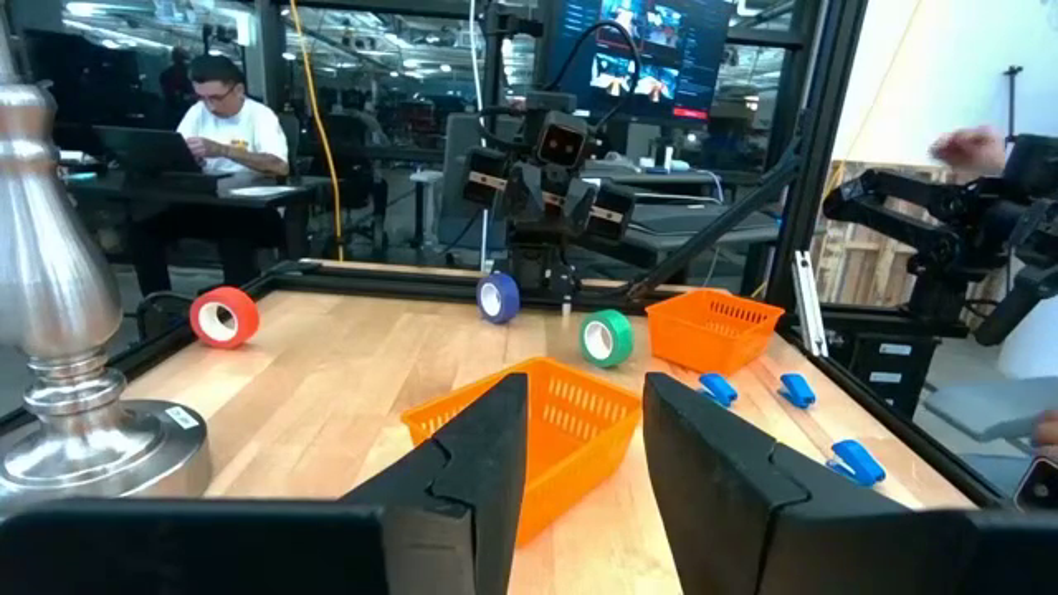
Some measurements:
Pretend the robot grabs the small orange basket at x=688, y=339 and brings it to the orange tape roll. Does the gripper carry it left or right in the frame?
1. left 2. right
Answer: 1. left
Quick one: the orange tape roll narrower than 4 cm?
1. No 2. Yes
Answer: 1. No
